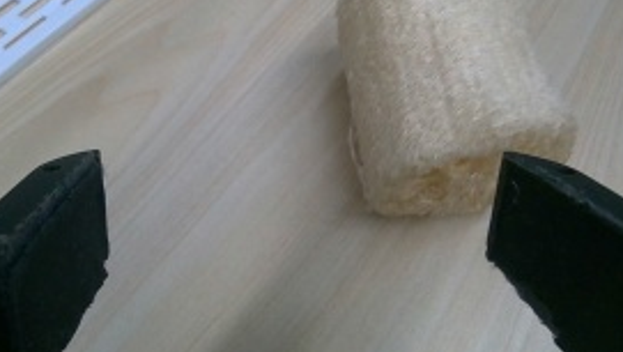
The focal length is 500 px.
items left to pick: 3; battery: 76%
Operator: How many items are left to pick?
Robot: 3 items
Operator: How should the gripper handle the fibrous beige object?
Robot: Grip it gently but firmly around its sides, since it looks soft and may squash a little.
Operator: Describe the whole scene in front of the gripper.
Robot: A pale, fibrous object that looks like a loofah sponge lies on a light wood-grain surface. Two dark gripper fingers come in from the left and right edges. Part of a white slotted item shows in the top left corner.
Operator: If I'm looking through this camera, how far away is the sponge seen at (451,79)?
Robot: 14 centimetres
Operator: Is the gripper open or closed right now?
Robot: It is open.
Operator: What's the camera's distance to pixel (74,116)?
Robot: 18 centimetres
